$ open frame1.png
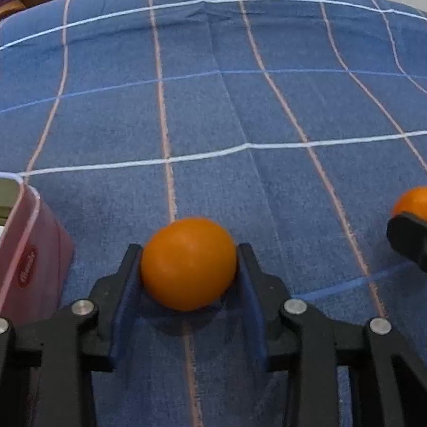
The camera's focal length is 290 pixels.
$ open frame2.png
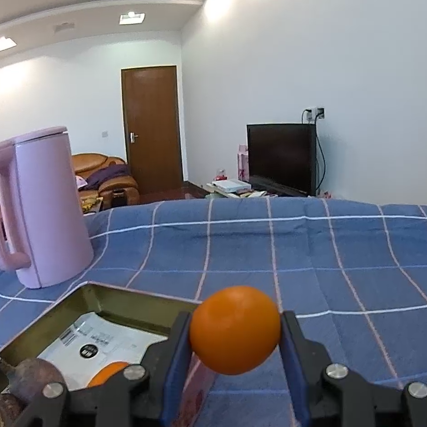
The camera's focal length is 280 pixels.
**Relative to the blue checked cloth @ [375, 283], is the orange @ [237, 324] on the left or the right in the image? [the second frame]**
left

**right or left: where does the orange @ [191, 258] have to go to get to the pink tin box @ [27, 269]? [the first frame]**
left

